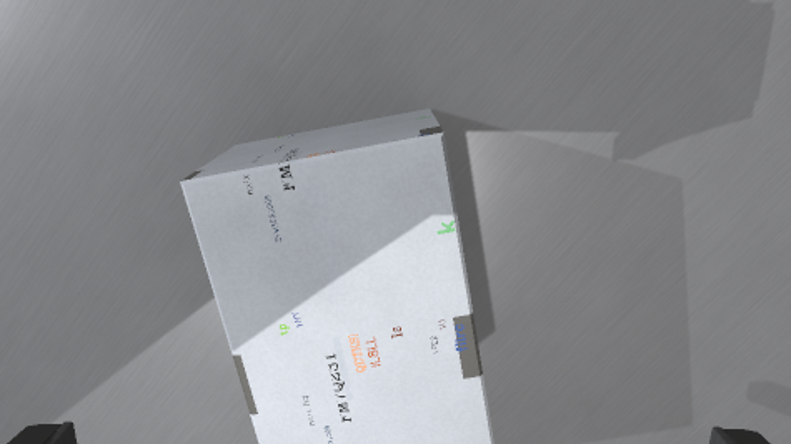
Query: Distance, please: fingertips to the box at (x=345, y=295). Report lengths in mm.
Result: About 57 mm.
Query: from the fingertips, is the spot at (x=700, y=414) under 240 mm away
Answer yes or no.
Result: Yes.
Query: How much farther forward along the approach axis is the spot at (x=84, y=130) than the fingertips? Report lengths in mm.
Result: About 107 mm.
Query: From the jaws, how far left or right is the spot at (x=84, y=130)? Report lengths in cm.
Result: Left: 9.0 cm.
